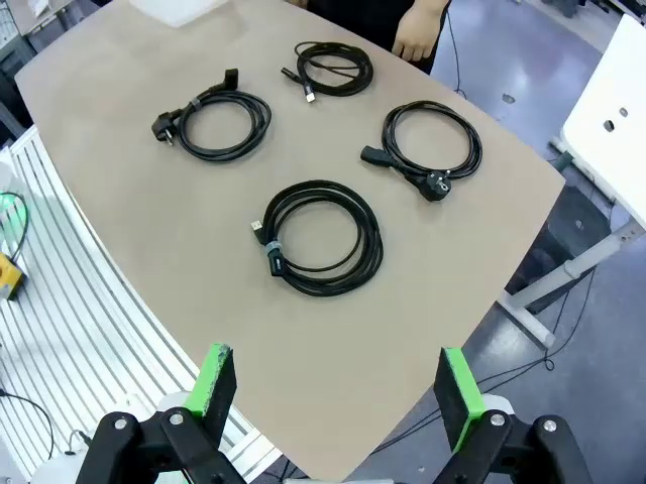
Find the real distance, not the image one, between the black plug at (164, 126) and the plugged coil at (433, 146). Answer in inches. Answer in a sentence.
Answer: The black plug and the plugged coil at (433, 146) sit about 16.7 inches from each other.
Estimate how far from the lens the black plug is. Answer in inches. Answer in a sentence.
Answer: From where the picture was taken, the black plug is about 20.2 inches away.
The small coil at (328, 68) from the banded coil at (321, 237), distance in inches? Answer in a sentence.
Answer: The banded coil at (321, 237) lies at a distance from the small coil at (328, 68) of about 12.8 inches.
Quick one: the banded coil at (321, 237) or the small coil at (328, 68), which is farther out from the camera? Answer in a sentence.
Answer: In this photo, of the small coil at (328, 68) and the banded coil at (321, 237), the more distant one is the small coil.
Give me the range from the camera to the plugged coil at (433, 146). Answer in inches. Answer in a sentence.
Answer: In this image, the depth of the plugged coil at (433, 146) is roughly 21.1 inches.
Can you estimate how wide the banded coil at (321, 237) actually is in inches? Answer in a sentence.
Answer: The banded coil at (321, 237) is roughly 5.9 inches across.
